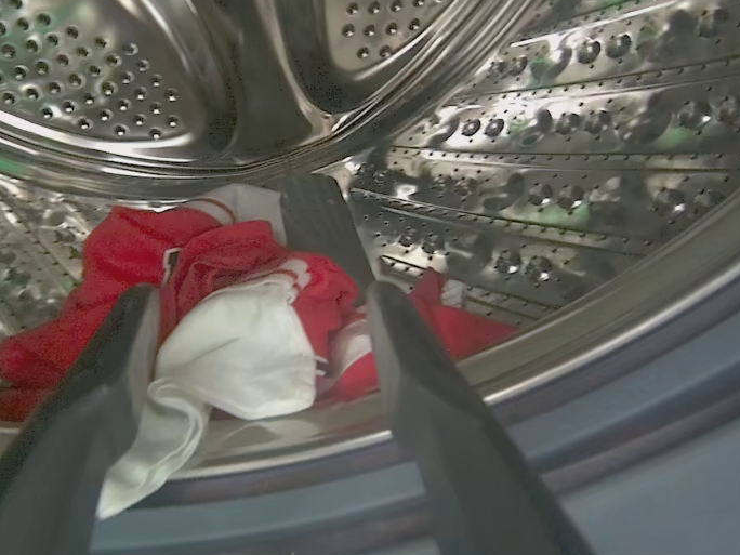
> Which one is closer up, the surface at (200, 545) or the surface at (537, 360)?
the surface at (200, 545)
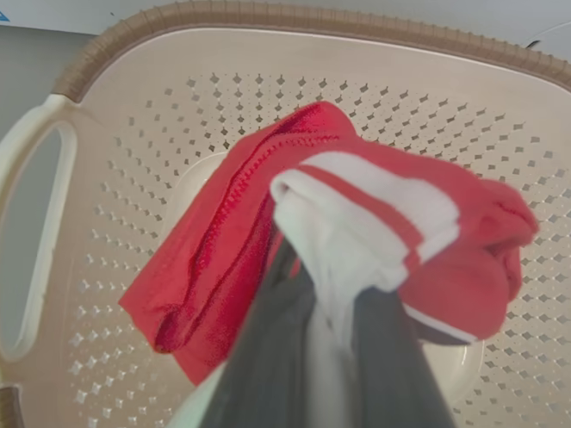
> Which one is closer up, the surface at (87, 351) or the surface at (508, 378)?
the surface at (87, 351)
